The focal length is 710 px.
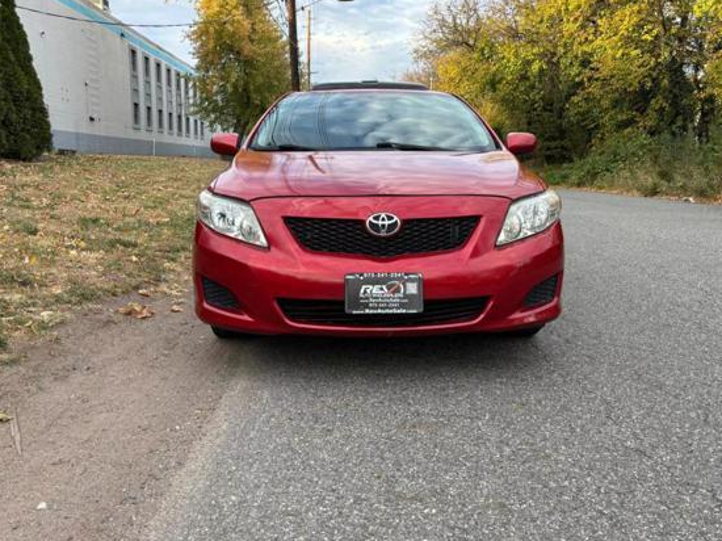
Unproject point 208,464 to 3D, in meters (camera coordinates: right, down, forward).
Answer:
(-0.56, 0.71, 2.59)

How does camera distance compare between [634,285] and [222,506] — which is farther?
[634,285]

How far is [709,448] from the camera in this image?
8.68 feet

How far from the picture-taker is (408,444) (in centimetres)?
272

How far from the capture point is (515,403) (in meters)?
3.12

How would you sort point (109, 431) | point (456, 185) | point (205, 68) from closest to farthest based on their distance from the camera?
point (109, 431) → point (456, 185) → point (205, 68)

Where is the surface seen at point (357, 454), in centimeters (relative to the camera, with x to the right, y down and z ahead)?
(-1, 69, 264)

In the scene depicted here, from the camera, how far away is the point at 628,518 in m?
2.17

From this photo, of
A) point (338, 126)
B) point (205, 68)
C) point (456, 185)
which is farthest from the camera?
point (205, 68)

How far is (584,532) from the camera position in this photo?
2102 mm

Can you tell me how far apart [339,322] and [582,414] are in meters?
1.15

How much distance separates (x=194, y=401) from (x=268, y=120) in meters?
2.31

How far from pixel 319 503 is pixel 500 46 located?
3144cm

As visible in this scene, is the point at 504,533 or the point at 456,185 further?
the point at 456,185

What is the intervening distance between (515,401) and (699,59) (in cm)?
2239

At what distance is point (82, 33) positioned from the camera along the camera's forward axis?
35103 millimetres

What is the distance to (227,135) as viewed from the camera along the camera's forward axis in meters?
4.86

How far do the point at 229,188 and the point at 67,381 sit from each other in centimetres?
121

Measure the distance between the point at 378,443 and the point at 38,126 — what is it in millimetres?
16404

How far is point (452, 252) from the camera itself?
327 centimetres

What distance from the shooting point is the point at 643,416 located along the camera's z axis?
2.95 metres

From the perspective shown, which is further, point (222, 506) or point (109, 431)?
point (109, 431)

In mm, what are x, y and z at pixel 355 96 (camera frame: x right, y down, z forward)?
(-42, -1250, 5068)
